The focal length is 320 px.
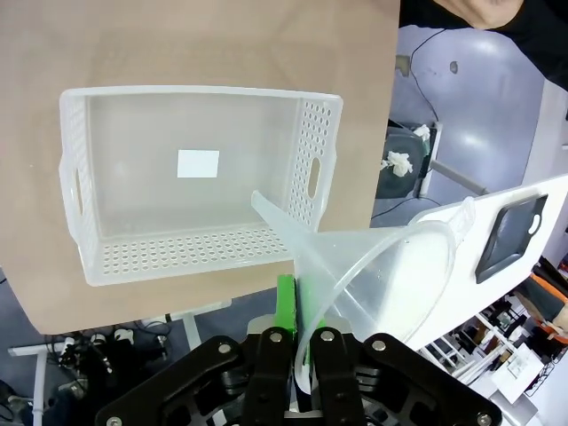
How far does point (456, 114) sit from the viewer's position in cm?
170.2

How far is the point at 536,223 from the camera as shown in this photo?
1093 mm

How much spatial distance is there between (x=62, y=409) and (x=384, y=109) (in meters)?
2.090

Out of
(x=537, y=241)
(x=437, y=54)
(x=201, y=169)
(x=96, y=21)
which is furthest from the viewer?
(x=437, y=54)

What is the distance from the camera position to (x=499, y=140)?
2021 mm

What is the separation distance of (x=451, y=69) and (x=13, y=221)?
1988 mm

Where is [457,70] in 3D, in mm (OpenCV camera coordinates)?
(1014, -881, 1551)

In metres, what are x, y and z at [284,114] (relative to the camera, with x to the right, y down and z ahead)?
(-0.001, -0.136, 0.398)

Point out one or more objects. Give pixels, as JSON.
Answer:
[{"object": "clear funnel", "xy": [382, 276]}]

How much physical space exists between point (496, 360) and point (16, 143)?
3.799 metres

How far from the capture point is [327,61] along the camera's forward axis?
0.385m

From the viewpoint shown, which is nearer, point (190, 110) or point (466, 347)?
point (190, 110)

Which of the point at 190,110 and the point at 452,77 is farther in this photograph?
the point at 452,77

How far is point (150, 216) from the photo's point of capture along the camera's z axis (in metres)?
0.386

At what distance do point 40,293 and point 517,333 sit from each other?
154.39 inches

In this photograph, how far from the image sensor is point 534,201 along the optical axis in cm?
98.5

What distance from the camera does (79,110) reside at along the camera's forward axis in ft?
0.877

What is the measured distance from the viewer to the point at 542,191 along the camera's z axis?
1.007 meters
